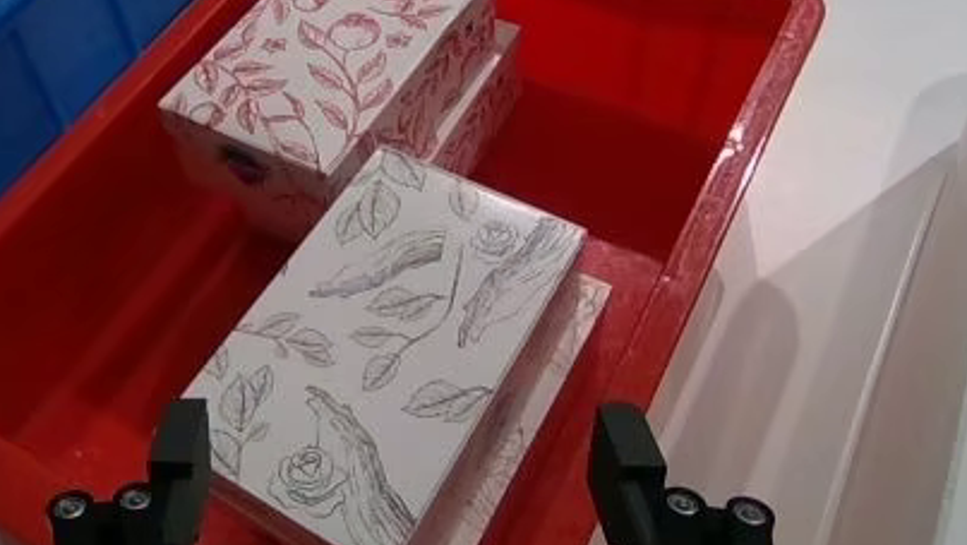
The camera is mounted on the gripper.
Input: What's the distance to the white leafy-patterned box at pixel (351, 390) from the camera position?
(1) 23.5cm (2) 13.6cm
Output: 1
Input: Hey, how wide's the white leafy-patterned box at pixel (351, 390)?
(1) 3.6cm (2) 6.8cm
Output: 2
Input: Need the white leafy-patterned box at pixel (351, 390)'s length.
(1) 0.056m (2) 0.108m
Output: 2
